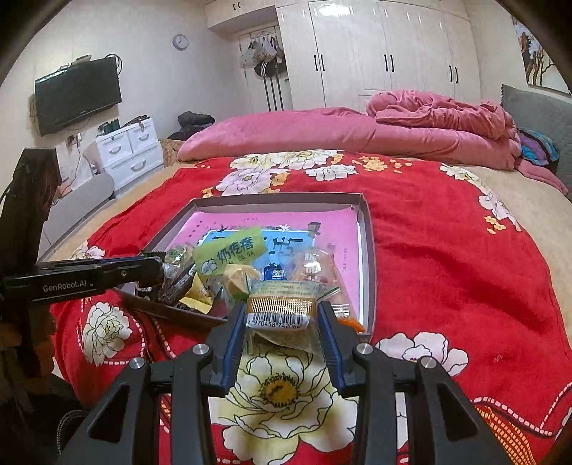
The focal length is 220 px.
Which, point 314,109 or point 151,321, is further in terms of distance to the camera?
point 314,109

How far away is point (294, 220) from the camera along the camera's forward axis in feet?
1.07

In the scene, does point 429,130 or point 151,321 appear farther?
point 429,130

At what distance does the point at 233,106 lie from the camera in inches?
107.74

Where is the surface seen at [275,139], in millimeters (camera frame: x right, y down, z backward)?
(-27, -353, -635)

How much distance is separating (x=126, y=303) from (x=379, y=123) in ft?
2.52

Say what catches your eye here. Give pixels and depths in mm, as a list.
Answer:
- pink quilt [414,128]: 527 mm
- barcode label [281,311]: 113 mm

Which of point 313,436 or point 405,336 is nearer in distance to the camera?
point 313,436

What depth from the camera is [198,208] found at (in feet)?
1.27

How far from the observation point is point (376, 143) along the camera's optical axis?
56.3 cm

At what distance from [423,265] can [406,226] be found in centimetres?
7.1

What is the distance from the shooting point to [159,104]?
1.61m

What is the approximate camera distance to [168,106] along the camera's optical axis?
1.73m

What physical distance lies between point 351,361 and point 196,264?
0.18 m

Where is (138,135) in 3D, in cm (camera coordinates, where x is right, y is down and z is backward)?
(-109.7, -86.9, -122.7)

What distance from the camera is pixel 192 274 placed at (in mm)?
220

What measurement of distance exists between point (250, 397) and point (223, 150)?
75.7 cm

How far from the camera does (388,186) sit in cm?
34.3
